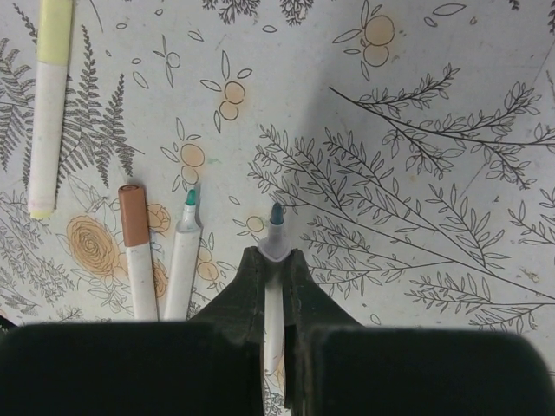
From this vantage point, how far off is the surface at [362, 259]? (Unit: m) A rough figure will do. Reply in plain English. The z-distance from the camera to the surface at [362, 259] is 0.16 m.
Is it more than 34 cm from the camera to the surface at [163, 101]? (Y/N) N
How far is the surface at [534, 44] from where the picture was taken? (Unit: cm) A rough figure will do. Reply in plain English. The distance between the lens and the surface at [534, 44] is 11 cm.
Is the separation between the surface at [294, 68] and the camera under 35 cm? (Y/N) Y
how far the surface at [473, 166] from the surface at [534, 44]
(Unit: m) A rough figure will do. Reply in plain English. As the crow flies, the surface at [473, 166] to the surface at [534, 44] is 0.04 m.
